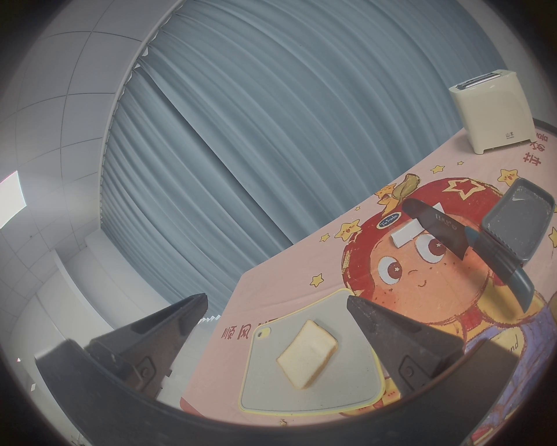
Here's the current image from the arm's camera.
- Checking: how far is the point at [299, 228] from the point at [355, 290]?
a: 43.4 centimeters
b: 22.2 centimeters
c: 84.9 centimeters
d: 166.1 centimeters
- c: 84.9 centimeters
- What's the distance from my viewpoint to the point at [229, 222]?
a: 118.3 centimeters
b: 233.6 centimeters
- a: 118.3 centimeters
- How far does the camera sit from the point at [221, 197]?
a: 67.1 centimeters
b: 176.3 centimeters
c: 108.7 centimeters
d: 41.4 centimeters
- c: 108.7 centimeters
- From the point at [229, 222], how far is the point at [368, 320]?
a: 289.7 centimeters
b: 119.8 centimeters
c: 186.3 centimeters
d: 77.1 centimeters
- b: 119.8 centimeters
- Give the depth of the point at [355, 290] relative to the camera.
a: 48.1 centimeters
b: 24.0 centimeters
c: 96.4 centimeters
- b: 24.0 centimeters
